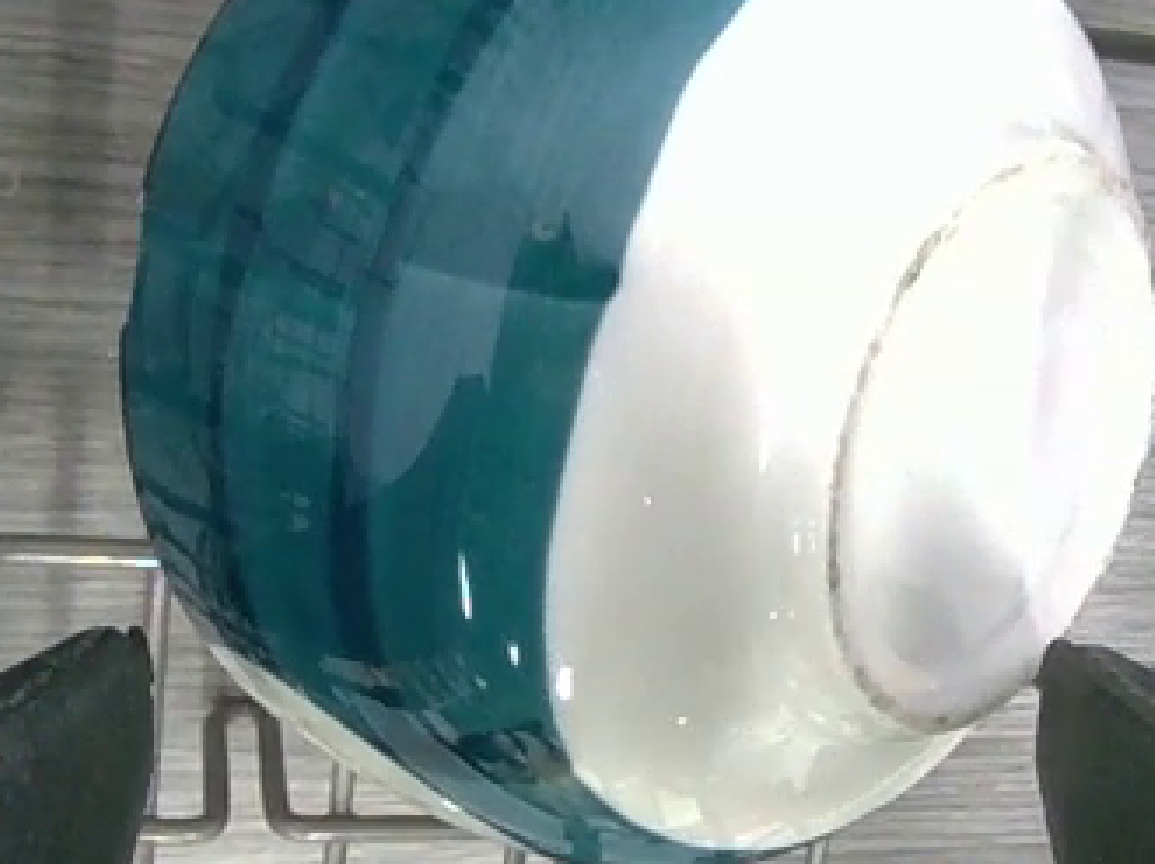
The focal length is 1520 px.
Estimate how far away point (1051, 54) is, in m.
0.14
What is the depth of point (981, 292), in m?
0.13
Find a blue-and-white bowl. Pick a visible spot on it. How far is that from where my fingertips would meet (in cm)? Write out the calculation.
Where the fingertips would meet: pixel (586, 685), depth ≈ 14.9 cm
Blue-and-white bowl: pixel (638, 355), depth ≈ 11.7 cm
Forward = object depth - fingertip depth = 11.7 - 14.9 = -3.2 cm
Right of the fingertips ≈ 0.5 cm
Down from the fingertips ≈ -2.9 cm
Total distance = sqrt(forward^2 + right^2 + down^2) = sqrt((-3.2)^2 + 0.5^2 + (-2.9)^2) = 4.3 cm
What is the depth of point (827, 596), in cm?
12.9
